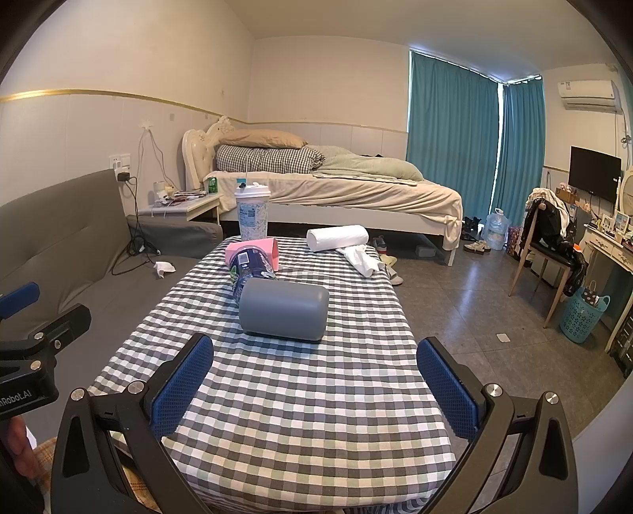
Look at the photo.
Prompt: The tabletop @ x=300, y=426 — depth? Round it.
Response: 19cm

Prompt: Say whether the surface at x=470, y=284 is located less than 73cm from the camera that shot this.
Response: No

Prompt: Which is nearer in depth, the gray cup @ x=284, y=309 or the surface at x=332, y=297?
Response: The gray cup @ x=284, y=309

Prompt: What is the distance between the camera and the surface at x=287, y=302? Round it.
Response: 27cm

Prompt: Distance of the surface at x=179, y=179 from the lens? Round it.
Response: 156cm

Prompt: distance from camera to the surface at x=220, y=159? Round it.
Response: 173cm

